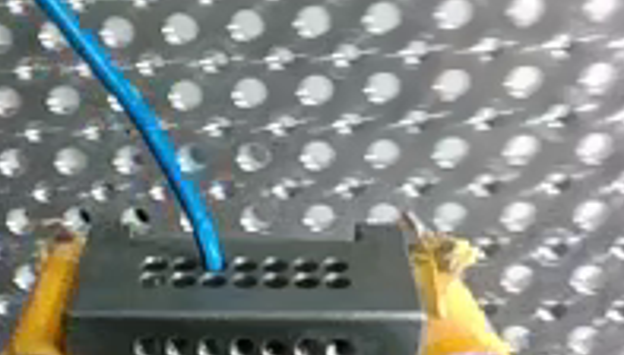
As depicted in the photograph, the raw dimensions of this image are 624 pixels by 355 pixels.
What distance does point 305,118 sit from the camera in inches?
11.50

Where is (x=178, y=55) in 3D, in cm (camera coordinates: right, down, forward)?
(-4.1, -3.7, 29.2)

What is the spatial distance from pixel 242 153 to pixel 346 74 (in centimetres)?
4.1

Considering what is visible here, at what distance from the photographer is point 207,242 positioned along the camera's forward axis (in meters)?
0.12

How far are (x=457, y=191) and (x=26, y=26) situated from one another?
14.2cm

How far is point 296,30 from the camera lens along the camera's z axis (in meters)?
0.29

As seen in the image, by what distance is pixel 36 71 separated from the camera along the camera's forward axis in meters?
0.30

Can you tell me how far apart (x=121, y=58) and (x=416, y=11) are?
91mm

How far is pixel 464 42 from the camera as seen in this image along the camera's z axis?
11.06 inches

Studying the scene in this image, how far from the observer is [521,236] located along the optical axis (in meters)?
0.29

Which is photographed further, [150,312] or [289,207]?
[289,207]

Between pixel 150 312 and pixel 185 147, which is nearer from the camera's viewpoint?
pixel 150 312

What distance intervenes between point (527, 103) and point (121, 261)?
0.609ft

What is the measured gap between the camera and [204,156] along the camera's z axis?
11.77 inches

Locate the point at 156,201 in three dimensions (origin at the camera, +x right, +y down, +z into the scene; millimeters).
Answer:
(-50, 8, 304)

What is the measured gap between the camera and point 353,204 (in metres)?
0.30
